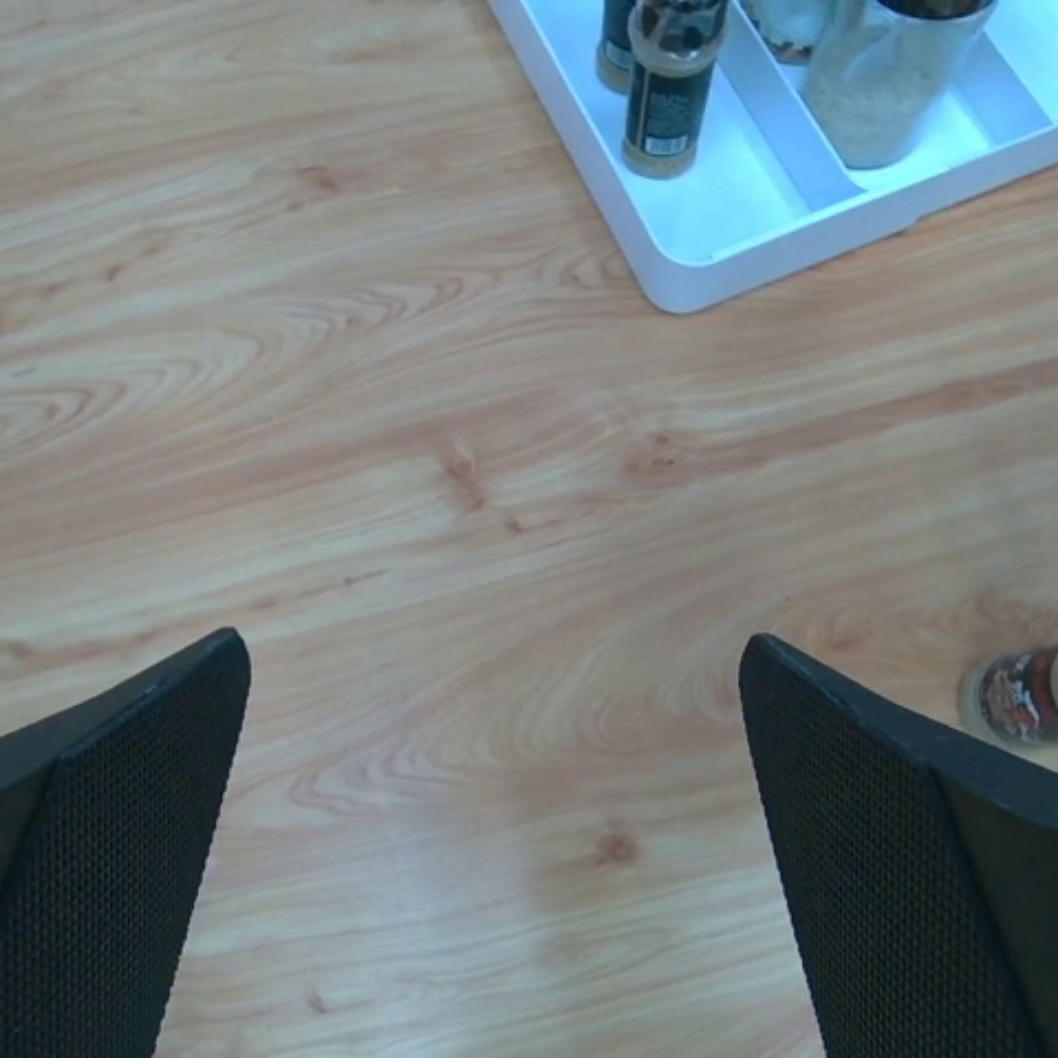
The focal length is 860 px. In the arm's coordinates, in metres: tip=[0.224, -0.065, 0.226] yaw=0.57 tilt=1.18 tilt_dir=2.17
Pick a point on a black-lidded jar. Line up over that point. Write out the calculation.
Black-lidded jar: pixel (673, 34)
Spot straight below the gripper: (529, 747)
Offset right in the picture ~ 0.060 m
Offset up in the picture ~ 0.270 m
Picture right, in the arm's axes = (cos(yaw), sin(yaw)) = (cos(0.57), sin(0.57)) = (0.842, 0.540)
Picture up, in the arm's axes = (-sin(yaw), cos(yaw)) = (-0.540, 0.842)
Move = offset right * picture right + offset up * picture up = 0.060 * (0.842, 0.540) + 0.270 * (-0.540, 0.842) = (-0.095, 0.260) m
New position = tip + move = (0.224, -0.065) + (-0.095, 0.260) = (0.129, 0.195) m
Distance to move = sqrt((-0.095)**2 + 0.260**2) = 0.277 m
Lined up to begin with (within 0.02 m)? 0.277 >= 0.02, so no
